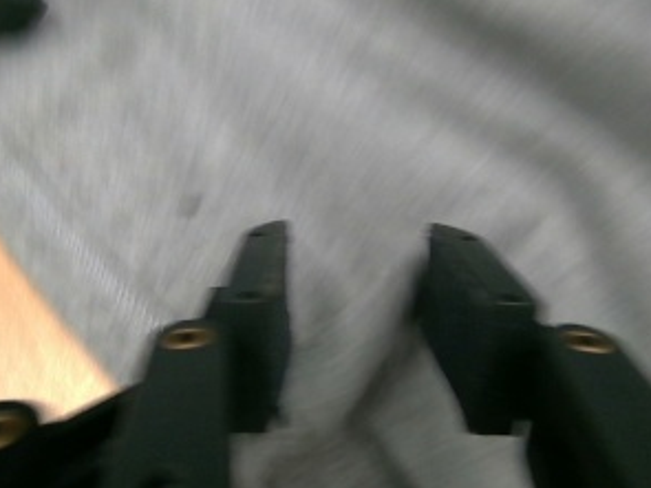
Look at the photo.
pixel 488,113 range from camera	15 centimetres
3D dist pixel 537,206 to pixel 162,270	10 centimetres
far object pixel 155,67 vs pixel 162,270	pixel 155,67
pixel 537,206 vs pixel 566,449 nearer	pixel 566,449
